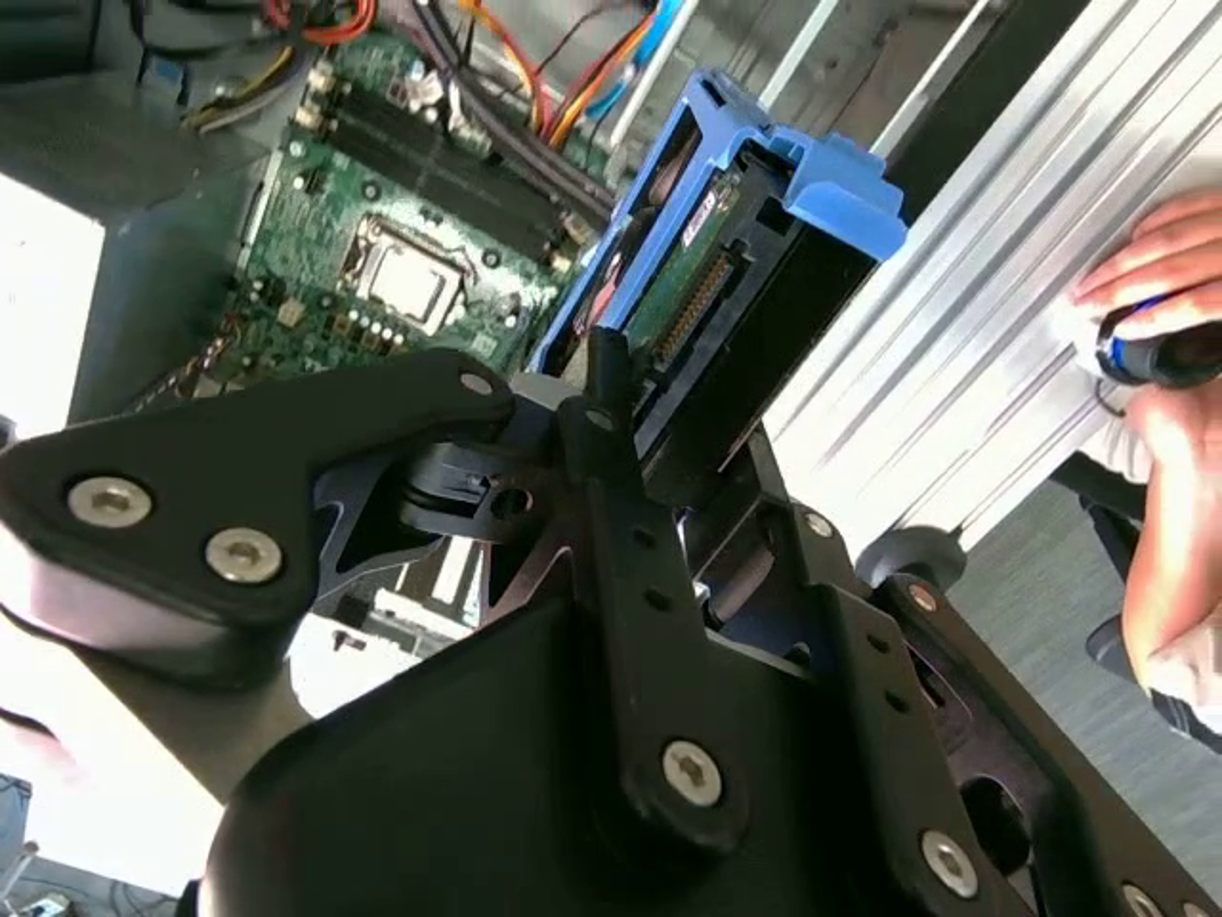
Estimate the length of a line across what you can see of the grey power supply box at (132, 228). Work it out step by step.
True span ≈ 15.9 cm
Endpoints: (132, 88), (132, 398)
Apparent span = 398 - 88 = 310 px
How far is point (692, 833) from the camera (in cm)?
6.0
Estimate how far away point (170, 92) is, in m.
0.40
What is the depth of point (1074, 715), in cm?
184.5
